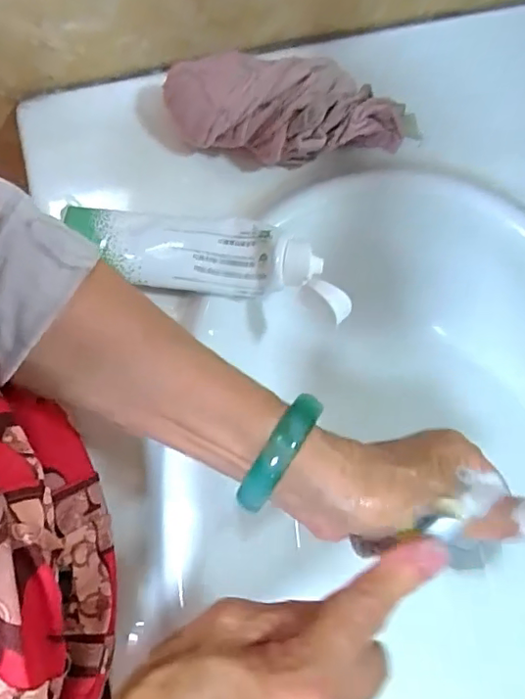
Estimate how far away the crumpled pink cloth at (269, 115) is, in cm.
38.7
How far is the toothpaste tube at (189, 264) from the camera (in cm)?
36.6
